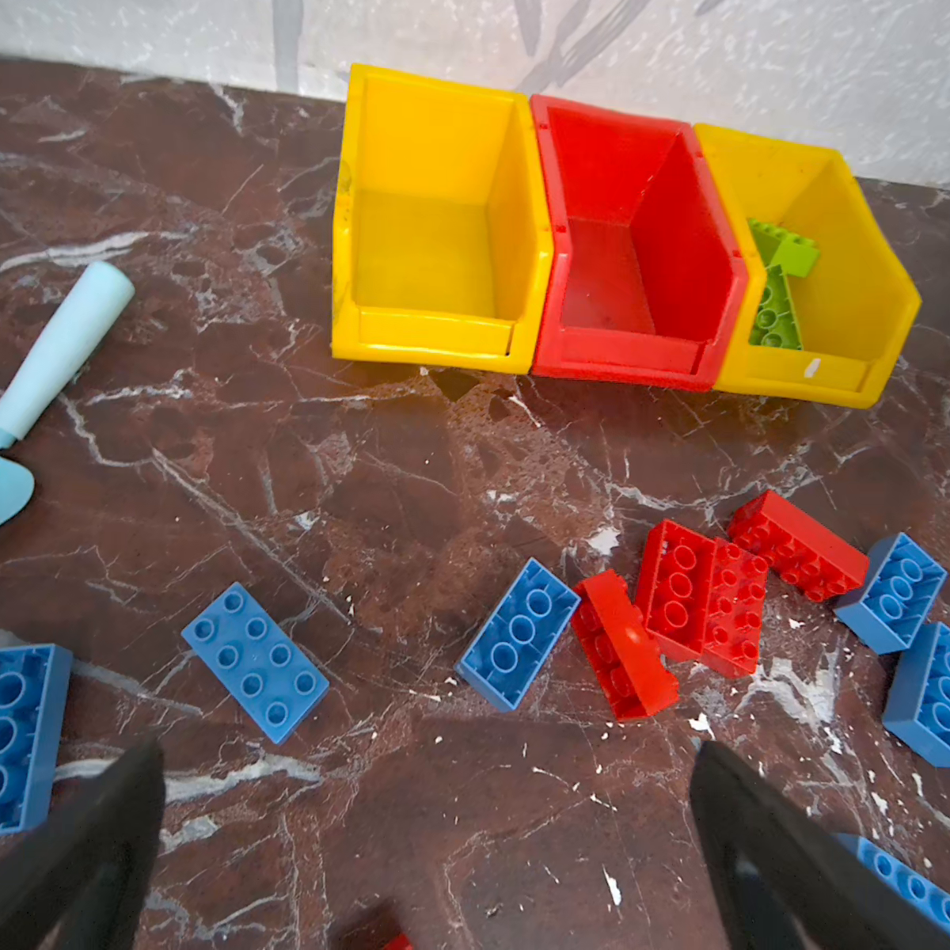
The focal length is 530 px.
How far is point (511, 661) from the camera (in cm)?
25.5
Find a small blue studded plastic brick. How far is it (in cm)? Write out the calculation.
Location: (235, 638)
Edges: (206, 608), (305, 716)
Size in the image = √((305 − 206)² + (716 − 608)²) = 147 px
Real size ≈ 6.4 cm
Depth = focal length × real size ÷ size in the image = 530 × 6.4 ÷ 147 = 23.1 cm
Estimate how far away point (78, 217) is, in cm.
35.3
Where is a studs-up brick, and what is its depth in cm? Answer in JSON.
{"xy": [943, 678], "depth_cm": 28.7}
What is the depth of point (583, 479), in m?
0.329
